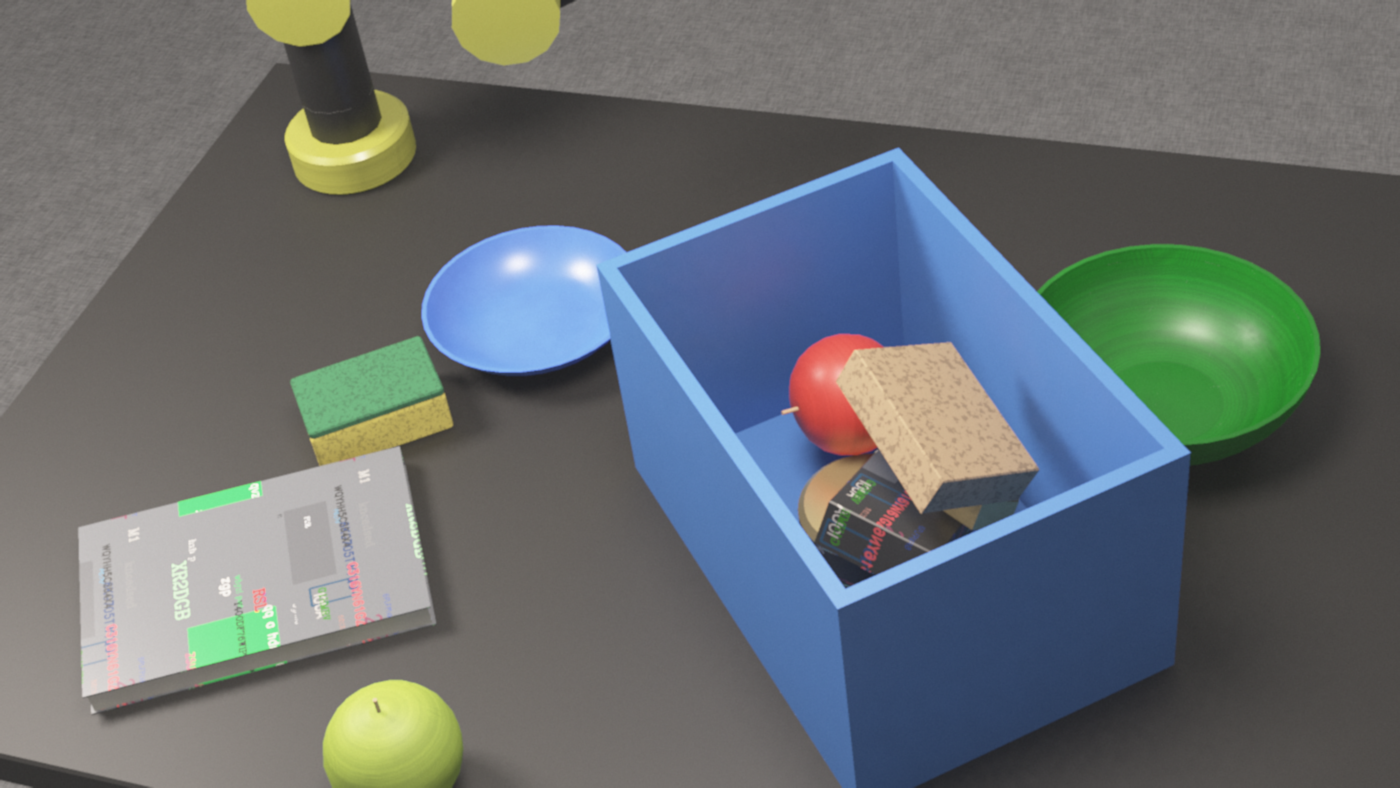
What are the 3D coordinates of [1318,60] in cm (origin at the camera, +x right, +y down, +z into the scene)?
(91.3, -49.2, 298.6)

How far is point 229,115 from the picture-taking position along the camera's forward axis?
3.207 m

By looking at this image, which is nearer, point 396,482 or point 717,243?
point 717,243

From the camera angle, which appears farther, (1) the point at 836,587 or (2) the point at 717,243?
(2) the point at 717,243

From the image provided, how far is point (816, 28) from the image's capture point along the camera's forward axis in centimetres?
319.4

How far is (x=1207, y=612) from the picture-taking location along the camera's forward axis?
115.5cm

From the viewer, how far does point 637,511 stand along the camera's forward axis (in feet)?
4.142

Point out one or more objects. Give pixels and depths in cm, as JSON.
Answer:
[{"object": "sponge", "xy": [372, 402], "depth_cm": 130.9}, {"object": "bowl", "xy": [1194, 339], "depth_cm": 130.2}]

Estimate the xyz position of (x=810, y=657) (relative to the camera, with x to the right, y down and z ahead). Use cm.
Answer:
(5.8, 13.7, 105.3)

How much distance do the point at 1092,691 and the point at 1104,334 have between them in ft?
0.939

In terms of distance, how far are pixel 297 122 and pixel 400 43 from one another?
1.797 m

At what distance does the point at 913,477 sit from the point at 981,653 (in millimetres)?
101

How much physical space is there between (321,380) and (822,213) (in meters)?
0.357

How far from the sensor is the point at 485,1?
133.3 centimetres

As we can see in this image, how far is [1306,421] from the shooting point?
49.32 inches

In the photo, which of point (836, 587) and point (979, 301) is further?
point (979, 301)

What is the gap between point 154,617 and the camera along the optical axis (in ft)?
4.007

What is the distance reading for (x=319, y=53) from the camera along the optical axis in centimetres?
146.6
